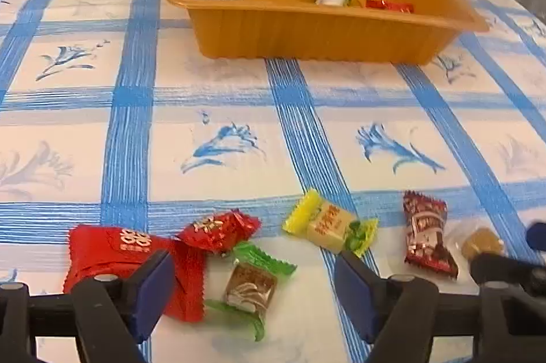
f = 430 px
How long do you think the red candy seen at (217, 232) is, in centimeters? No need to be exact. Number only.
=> 4
